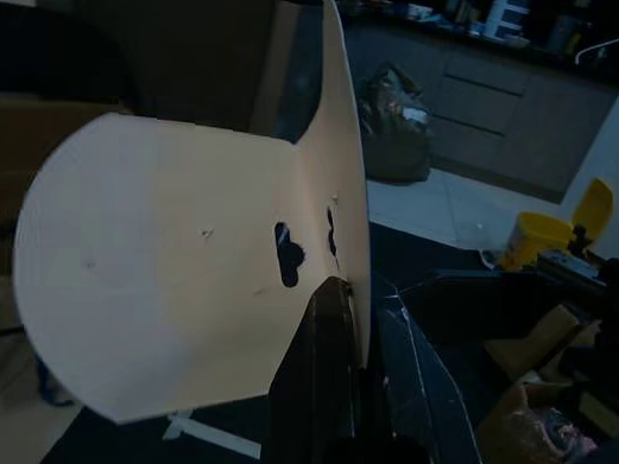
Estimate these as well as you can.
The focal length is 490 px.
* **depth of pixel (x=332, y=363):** 0.073 meters
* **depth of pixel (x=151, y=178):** 0.117 meters
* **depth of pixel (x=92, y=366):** 0.099 meters
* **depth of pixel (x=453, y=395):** 0.069 meters
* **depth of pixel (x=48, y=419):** 0.915 meters
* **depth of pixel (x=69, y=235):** 0.105 meters
